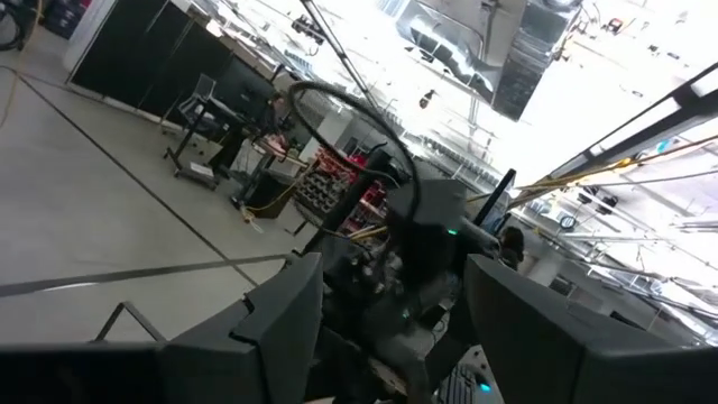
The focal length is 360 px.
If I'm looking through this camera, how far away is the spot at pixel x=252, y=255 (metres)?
The depth is 3.458 metres.
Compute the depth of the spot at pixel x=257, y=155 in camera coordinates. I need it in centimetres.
I'd say 479.1 centimetres.
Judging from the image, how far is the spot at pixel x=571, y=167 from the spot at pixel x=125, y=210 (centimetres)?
The distance is about 363.8 centimetres.
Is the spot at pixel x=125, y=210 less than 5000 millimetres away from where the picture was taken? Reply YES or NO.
YES
